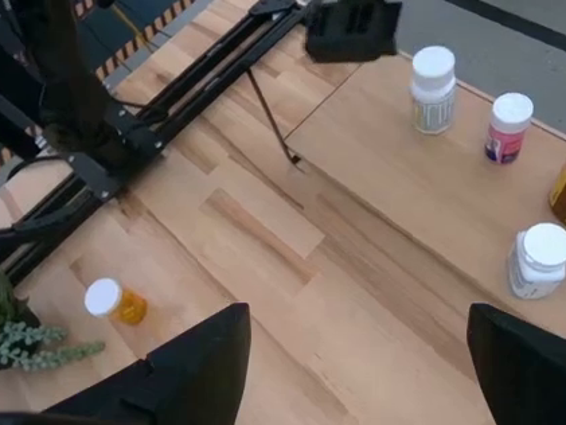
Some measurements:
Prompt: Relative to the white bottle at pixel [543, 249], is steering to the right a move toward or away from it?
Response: toward

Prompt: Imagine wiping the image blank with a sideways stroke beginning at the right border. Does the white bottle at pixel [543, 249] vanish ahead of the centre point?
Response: yes

